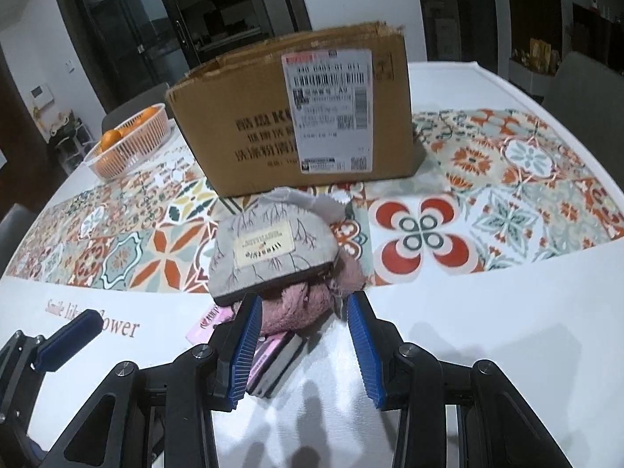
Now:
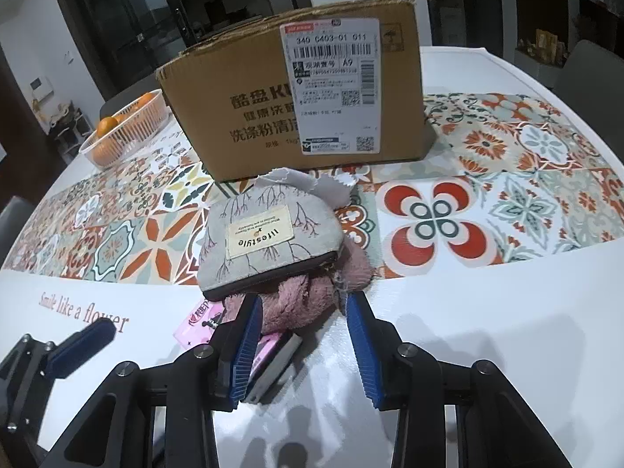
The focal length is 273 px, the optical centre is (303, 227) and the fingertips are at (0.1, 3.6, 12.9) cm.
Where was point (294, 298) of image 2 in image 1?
[295, 302]
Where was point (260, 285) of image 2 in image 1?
[265, 291]
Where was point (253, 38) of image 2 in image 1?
[257, 67]
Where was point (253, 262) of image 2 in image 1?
[259, 272]
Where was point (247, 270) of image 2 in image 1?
[254, 278]
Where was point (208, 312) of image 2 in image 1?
[218, 316]
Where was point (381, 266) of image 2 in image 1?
[373, 274]
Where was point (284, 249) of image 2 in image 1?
[287, 260]
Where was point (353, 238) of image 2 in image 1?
[347, 250]
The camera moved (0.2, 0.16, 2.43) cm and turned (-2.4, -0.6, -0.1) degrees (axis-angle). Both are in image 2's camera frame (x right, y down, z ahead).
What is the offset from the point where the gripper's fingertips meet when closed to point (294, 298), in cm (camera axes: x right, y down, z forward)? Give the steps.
Same point in image 1: (295, 302)
Lens distortion: small
Without the rotation = (295, 302) rotated by (2.4, 0.6, 0.1) degrees = (298, 290)
Disparity in y = 290 − 298 = -8 px, too small to triangulate
Depth ≈ 14.5 cm
Right of the camera = (x − centre x) × depth / focal length = (294 − 303) × 14.5 / 273 = -0.5 cm
Down from the camera = (y − centre y) × depth / focal length = (298 − 227) × 14.5 / 273 = 3.8 cm
Offset = (right, down, depth) − fingertips = (-0.5, 3.8, 14.5) − (0.1, 3.6, 12.9) = (-0.6, 0.2, 1.6) cm
If I closed now, would that point be between the fingertips? maybe
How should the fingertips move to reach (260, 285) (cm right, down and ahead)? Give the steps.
Same point in image 1: (265, 291)
Lens distortion: small
Without the rotation = (265, 291) rotated by (2.4, 0.6, 0.1) degrees = (268, 279)
Disparity in x = 268 − 260 = 8 px, too small to triangulate
Depth ≈ 16.4 cm
Right of the camera = (x − centre x) × depth / focal length = (260 − 303) × 16.4 / 273 = -2.6 cm
Down from the camera = (y − centre y) × depth / focal length = (285 − 227) × 16.4 / 273 = 3.5 cm
Offset = (right, down, depth) − fingertips = (-2.6, 3.5, 16.4) − (0.1, 3.6, 12.9) = (-2.7, -0.1, 3.5) cm
If I closed now, would that point be between the fingertips? no
